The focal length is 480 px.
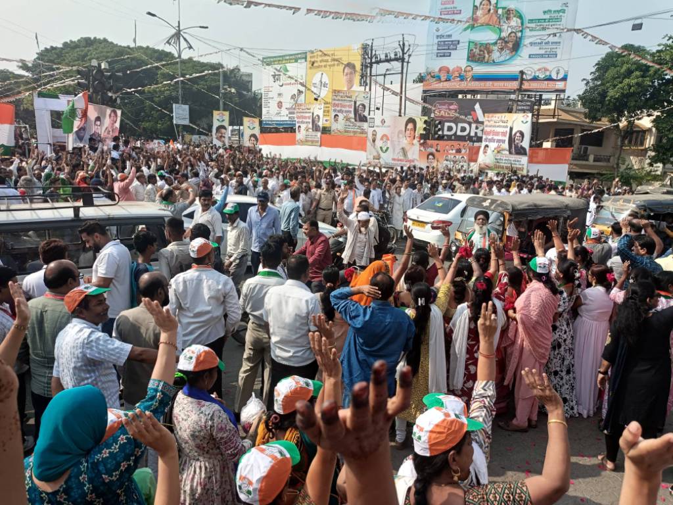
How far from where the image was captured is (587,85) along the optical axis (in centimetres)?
3450

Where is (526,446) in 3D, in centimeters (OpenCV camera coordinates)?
(177, 180, 445)

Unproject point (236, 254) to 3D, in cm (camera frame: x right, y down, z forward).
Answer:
(-149, 3, 719)

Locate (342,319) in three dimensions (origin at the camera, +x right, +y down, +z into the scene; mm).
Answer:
(59, 637, 4531)

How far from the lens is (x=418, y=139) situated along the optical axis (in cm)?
2852

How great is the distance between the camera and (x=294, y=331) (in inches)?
163

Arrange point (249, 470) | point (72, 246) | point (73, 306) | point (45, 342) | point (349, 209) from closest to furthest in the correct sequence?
point (249, 470) → point (73, 306) → point (45, 342) → point (72, 246) → point (349, 209)

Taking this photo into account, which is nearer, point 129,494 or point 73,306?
point 129,494

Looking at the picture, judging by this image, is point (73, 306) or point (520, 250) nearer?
point (73, 306)

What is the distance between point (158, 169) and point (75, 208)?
36.3 ft

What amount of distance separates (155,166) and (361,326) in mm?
14985

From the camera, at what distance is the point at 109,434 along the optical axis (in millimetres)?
1918

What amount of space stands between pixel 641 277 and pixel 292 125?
4890cm

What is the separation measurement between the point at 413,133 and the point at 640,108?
14.6 metres

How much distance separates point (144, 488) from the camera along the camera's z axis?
2281 mm

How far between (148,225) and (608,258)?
6.47 metres

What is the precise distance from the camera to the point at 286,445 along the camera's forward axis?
2252mm

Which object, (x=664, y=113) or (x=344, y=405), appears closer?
(x=344, y=405)

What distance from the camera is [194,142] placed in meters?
46.1

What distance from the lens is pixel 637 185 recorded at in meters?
31.3

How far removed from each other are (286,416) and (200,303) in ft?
6.53

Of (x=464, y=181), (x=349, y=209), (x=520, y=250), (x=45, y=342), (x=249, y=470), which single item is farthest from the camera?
(x=464, y=181)

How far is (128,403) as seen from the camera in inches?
147
